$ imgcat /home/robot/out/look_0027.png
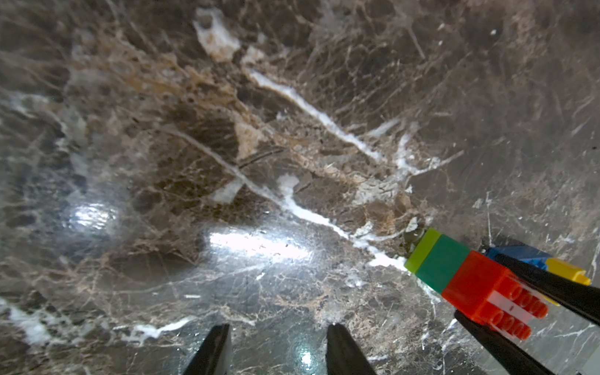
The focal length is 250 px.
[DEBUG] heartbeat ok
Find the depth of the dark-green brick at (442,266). 16.4cm
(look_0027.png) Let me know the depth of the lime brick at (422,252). 17.6cm
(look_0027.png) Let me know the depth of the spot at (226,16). 8.9cm
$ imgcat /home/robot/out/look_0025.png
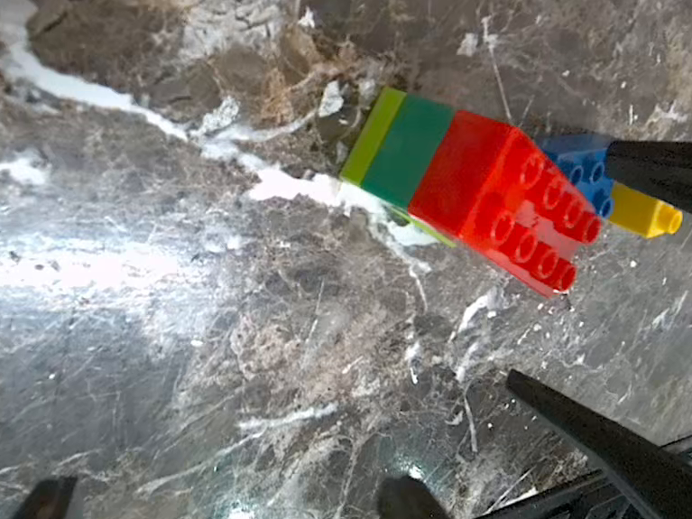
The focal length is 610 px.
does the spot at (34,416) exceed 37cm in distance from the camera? no
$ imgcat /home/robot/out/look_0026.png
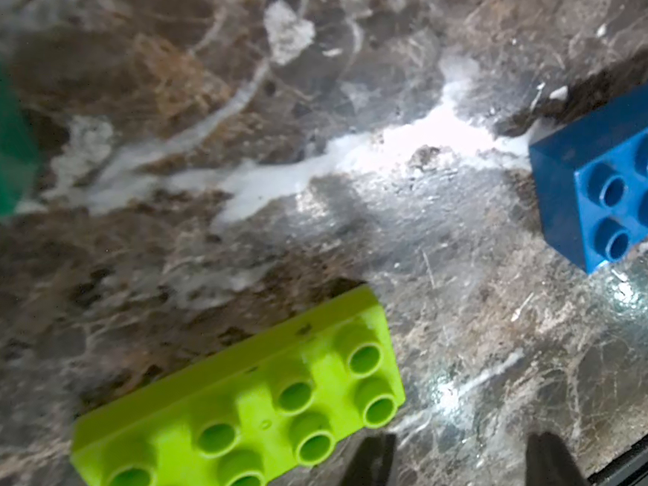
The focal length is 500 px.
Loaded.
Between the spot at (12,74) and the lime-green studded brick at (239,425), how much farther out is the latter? 2.6cm
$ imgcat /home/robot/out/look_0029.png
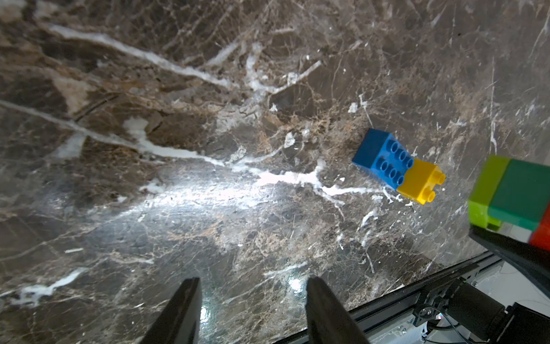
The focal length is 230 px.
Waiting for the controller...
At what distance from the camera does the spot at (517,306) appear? 39.1cm
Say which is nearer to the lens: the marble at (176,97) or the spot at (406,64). the marble at (176,97)
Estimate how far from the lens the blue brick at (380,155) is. 19.7cm
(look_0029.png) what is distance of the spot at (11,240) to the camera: 9.6cm
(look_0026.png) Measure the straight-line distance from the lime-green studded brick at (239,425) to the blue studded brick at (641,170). 10.9cm
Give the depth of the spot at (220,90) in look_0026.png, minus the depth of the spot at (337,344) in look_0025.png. -13.4cm
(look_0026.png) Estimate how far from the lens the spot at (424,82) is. 10.9cm
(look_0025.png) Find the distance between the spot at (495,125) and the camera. 17.3cm
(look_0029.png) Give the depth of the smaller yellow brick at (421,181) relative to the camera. 21.3cm
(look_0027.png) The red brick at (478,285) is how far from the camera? 14.6cm
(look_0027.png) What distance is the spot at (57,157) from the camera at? 7.8cm
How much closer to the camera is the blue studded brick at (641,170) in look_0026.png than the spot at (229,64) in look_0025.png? 4.3cm
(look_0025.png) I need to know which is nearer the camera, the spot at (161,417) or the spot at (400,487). the spot at (400,487)
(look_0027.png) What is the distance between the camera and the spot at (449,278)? 15.8cm
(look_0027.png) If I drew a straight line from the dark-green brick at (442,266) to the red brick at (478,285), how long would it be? 2.1cm
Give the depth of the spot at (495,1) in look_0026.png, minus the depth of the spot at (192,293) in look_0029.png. 2.2cm
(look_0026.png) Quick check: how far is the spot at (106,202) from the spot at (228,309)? 3.2cm
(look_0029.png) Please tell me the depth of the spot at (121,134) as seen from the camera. 10.7cm
